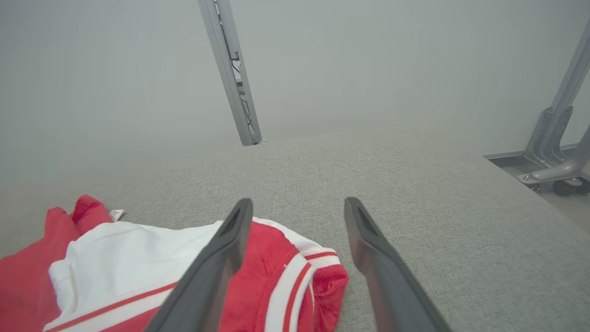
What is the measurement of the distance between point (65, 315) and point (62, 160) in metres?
0.878

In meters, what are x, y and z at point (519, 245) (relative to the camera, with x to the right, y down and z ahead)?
(0.199, 0.071, 0.195)

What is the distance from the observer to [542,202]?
241 millimetres

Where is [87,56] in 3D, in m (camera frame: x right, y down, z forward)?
(-0.546, -0.289, 0.579)

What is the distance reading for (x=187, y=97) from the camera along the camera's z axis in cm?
65.5

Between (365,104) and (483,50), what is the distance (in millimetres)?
354

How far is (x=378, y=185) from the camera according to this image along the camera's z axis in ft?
0.921

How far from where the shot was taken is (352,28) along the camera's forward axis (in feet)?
1.927

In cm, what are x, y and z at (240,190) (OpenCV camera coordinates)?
(-7.0, 3.2, 29.9)

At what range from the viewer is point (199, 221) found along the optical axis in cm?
25.6

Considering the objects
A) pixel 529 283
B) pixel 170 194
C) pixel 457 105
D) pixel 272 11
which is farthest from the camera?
pixel 457 105

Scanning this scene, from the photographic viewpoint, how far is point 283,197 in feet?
0.904

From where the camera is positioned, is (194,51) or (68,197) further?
(194,51)

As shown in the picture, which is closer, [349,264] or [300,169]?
[349,264]

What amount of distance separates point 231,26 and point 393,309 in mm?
673

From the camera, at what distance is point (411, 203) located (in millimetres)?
250

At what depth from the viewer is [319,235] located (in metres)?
0.221

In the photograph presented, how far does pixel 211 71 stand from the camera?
2.043 ft

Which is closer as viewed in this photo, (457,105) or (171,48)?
(171,48)

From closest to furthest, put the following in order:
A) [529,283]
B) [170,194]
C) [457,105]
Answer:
[529,283], [170,194], [457,105]

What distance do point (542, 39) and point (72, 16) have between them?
4.129 ft

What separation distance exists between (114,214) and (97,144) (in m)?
0.603

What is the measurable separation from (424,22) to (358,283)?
26.80 inches
